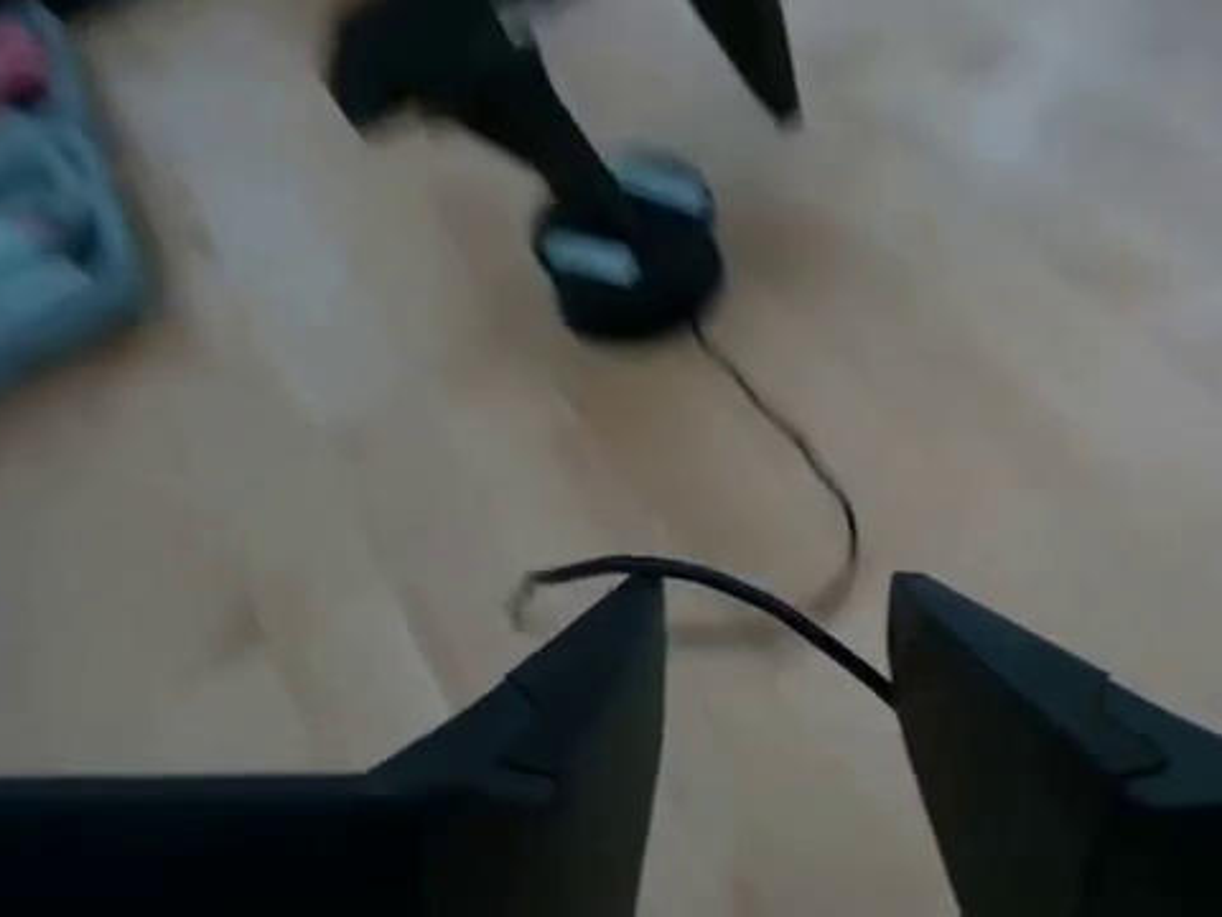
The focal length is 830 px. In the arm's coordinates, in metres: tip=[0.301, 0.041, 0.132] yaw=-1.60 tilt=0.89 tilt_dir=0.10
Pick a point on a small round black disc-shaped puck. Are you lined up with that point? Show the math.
Small round black disc-shaped puck: at (637, 284)
Spot straight below the gripper: (820, 778)
Error right in the image ≈ -0.054 m
Error up in the image ≈ 0.163 m
Image right, in the arm's axes = (cos(yaw), sin(yaw)) = (cos(-1.60), sin(-1.60)) = (-0.029, -1.000)
Image up, in the arm's axes = (-sin(yaw), cos(yaw)) = (1.000, -0.029)
Move = error right × image right + error up × image up = -0.054 × (-0.029, -1.000) + 0.163 × (1.000, -0.029) = (0.165, 0.049) m
Goal = tip + move = (0.301, 0.041) + (0.165, 0.049) = (0.466, 0.090) m
Distance to move = √(0.165² + 0.049²) = 0.172 m
Lined up (within 0.02 m)? 0.172 ≥ 0.02, so no
